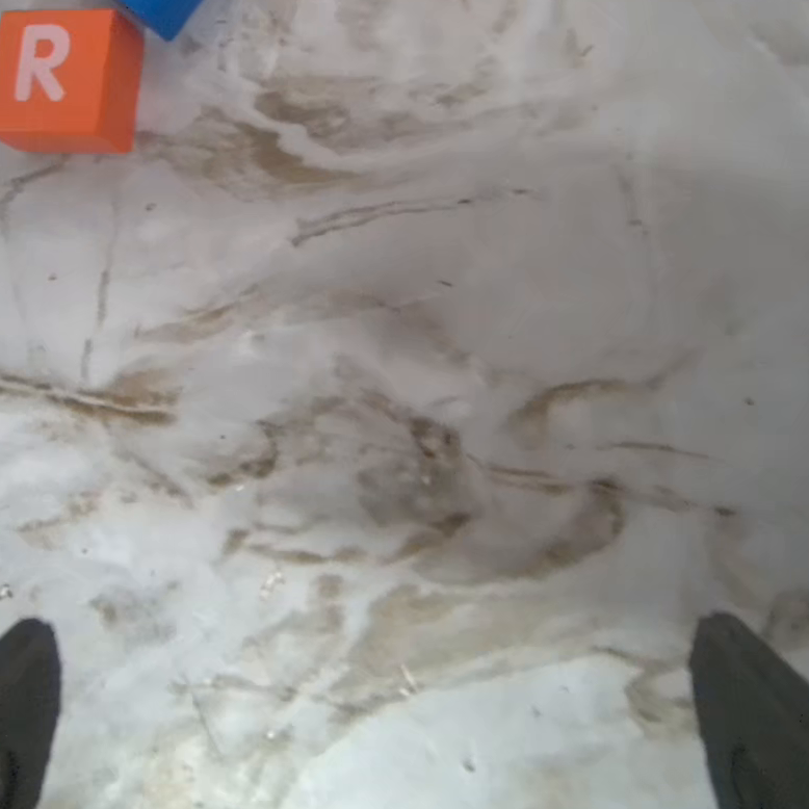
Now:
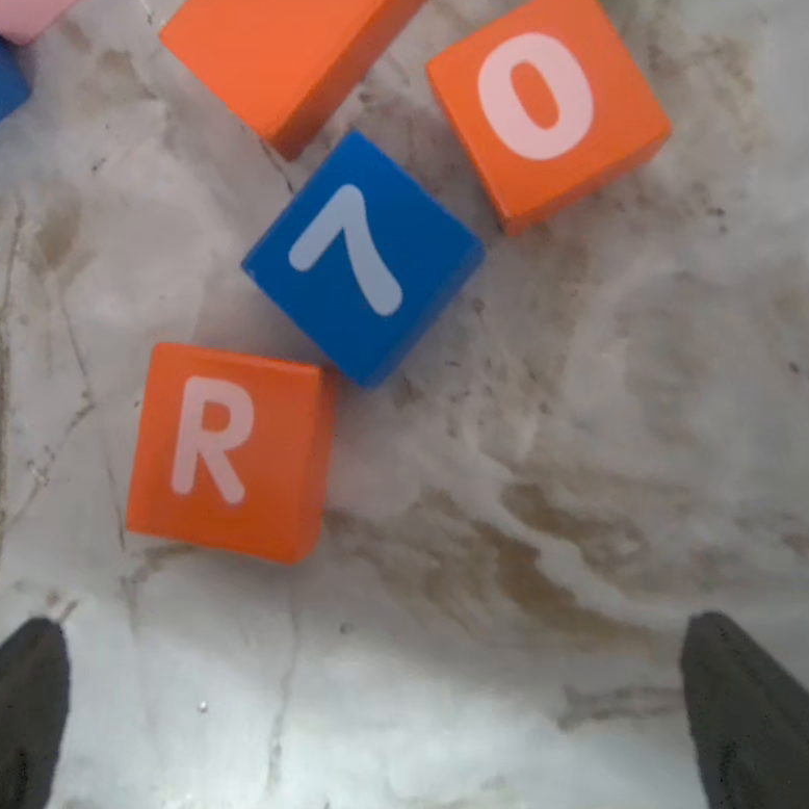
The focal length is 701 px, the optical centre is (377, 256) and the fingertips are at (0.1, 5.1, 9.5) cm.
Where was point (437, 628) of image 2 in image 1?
[211, 196]
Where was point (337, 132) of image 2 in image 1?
out of view
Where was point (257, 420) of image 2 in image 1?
[71, 46]
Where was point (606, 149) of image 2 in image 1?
out of view
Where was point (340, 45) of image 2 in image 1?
out of view
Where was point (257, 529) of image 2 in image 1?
[73, 116]
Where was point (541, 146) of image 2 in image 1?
out of view
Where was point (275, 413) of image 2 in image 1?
[83, 38]
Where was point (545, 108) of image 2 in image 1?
out of view
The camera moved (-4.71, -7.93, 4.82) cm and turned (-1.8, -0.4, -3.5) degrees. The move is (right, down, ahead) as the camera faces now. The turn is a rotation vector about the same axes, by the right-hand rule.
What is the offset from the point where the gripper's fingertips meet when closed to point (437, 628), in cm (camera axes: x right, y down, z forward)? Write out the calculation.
Match in image 1: (211, 196)
Lens distortion: small
With the camera's turn undone = (211, 196) rotated by (1.8, 0.4, 3.5) degrees = (220, 164)
Parallax in y = 164 − 628 = -464 px
Pixels from centre = 164 − 256 = -92 px
Depth = (focal length × move down − pixels from centre × move ahead) ÷ parallax = (701 × (-7.93) − (-92) × 4.82) ÷ (-464) = (-5558.93 − (-443.44)) ÷ (-464) = -5115.49 ÷ (-464) = 11.0 cm
Right of the camera ≈ 0.9 cm
Down from the camera ≈ 5.4 cm
From the fingertips = (right, down, depth) − fingertips = (0.9, 5.4, 11.0) − (0.1, 5.1, 9.5) = (0.8, 0.3, 1.5) cm
Between the fingers? maybe
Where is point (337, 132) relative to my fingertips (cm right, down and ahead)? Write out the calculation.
Match in image 1: out of view, so can't triangulate
Depth ≈ 13.2 cm
Right of the camera = (x − centre x) × depth ÷ focal length = (337 − 377) × 13.2 ÷ 701 = -0.8 cm
Down from the camera = (y − centre y) × depth ÷ focal length = (132 − 256) × 13.2 ÷ 701 = -2.3 cm
From the fingertips = (right, down, depth) − fingertips = (-0.8, -2.3, 13.2) − (0.1, 5.1, 9.5) = (-0.9, -7.4, 3.7) cm
Between the fingers? no
